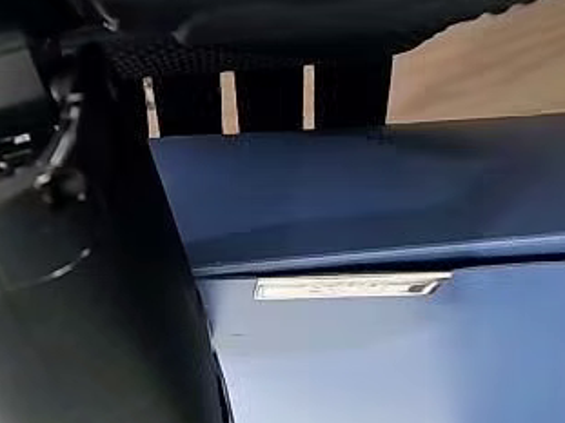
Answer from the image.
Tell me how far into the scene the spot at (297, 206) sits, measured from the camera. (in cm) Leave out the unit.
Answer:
9.8
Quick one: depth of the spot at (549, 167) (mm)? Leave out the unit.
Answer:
104
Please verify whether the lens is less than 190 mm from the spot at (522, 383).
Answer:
yes
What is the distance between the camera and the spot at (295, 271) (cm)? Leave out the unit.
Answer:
9.5
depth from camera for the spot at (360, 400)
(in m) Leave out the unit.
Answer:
0.131
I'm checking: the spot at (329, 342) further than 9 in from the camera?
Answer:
no
